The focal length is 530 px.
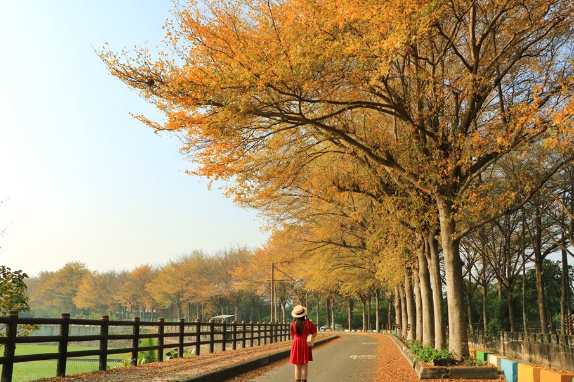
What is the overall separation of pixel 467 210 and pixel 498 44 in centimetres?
546

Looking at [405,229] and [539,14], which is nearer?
[539,14]

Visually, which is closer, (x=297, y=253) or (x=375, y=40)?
(x=375, y=40)

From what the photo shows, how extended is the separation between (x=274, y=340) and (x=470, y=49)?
85.0 ft

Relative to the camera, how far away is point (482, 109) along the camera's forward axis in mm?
16728

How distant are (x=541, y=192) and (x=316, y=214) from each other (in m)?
13.3

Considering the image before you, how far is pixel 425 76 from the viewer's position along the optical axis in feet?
50.3

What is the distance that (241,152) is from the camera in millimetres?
14869

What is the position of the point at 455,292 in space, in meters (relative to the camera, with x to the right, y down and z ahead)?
(4.80, 2.89, 15.16)

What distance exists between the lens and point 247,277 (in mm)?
72845

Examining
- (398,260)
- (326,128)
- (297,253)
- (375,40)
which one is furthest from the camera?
(297,253)

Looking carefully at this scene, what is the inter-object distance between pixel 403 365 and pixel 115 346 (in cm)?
4282

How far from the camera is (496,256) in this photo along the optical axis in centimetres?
4363

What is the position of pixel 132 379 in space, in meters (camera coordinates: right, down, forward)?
(-3.02, 3.70, 10.28)

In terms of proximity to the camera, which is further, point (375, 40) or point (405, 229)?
point (405, 229)

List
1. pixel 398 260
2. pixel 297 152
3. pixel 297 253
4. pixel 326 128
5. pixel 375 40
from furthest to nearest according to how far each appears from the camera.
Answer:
1. pixel 297 253
2. pixel 398 260
3. pixel 297 152
4. pixel 326 128
5. pixel 375 40

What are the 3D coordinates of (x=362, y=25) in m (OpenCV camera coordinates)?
(1.81, -3.99, 12.85)

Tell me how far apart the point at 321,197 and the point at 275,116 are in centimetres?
1028

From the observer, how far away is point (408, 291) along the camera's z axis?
106 feet

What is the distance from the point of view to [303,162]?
19443 mm

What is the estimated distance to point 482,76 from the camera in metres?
14.0

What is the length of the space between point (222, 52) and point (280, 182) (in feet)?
23.0

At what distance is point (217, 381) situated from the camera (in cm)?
1198
